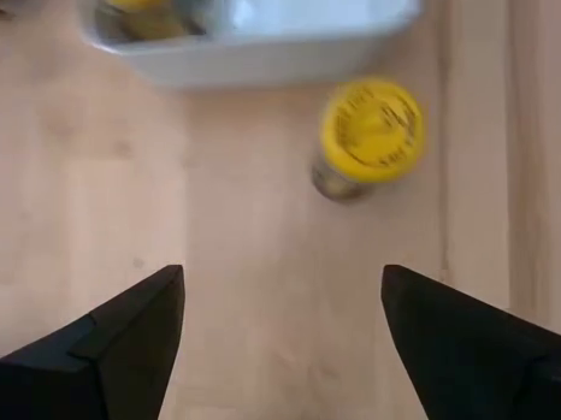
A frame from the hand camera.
end effector to the yellow-lidded spice jar at (372, 134) axial (metres): 0.091
required lateral move for the yellow-lidded spice jar at (372, 134): right
